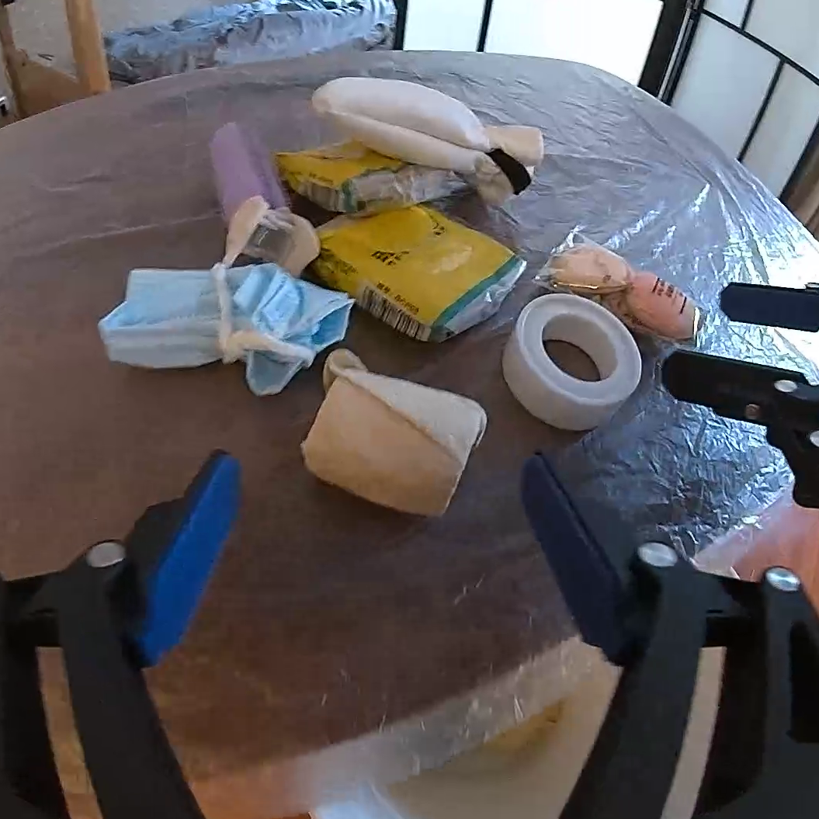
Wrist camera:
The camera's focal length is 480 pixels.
how wide would u say the beige roll seen at (x=393, y=441) is
Reply in plain English. Side to side, the width of the beige roll seen at (x=393, y=441) is about 38 mm.
Tell me the distance from the viewpoint to the blue face mask seen at (x=259, y=315). Reply in plain English. The blue face mask seen at (x=259, y=315) has a depth from the camera of 131 mm.
Report the depth value at the purple tube seen at (x=242, y=164). Reply in plain English. The range from the camera to the purple tube seen at (x=242, y=164) is 188 mm.
Where along the depth axis is the beige roll seen at (x=393, y=441), counting from the camera? Reply in plain English. The depth of the beige roll seen at (x=393, y=441) is 113 mm.
